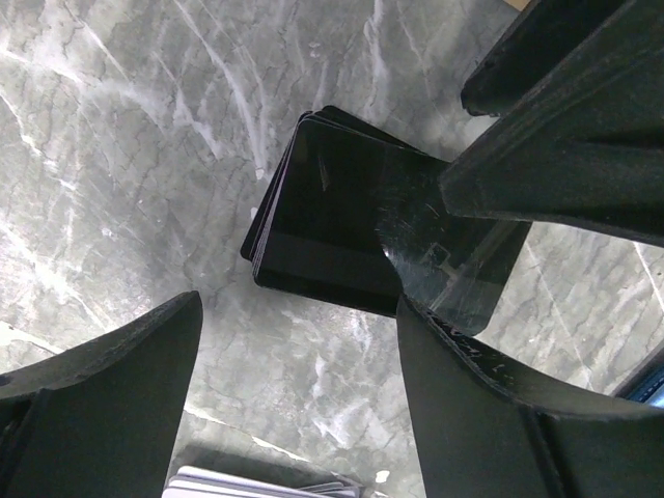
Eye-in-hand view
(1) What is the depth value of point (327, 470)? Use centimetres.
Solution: 19.0 cm.
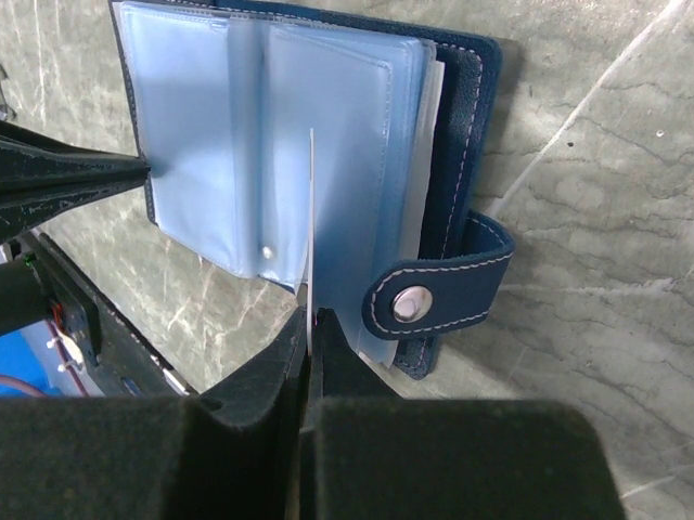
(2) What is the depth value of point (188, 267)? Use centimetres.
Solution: 25.0 cm.
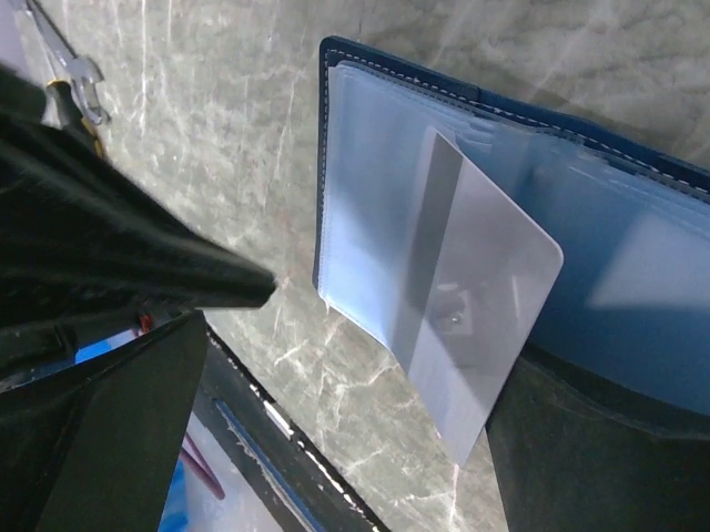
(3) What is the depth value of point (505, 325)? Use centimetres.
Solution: 11.2 cm.
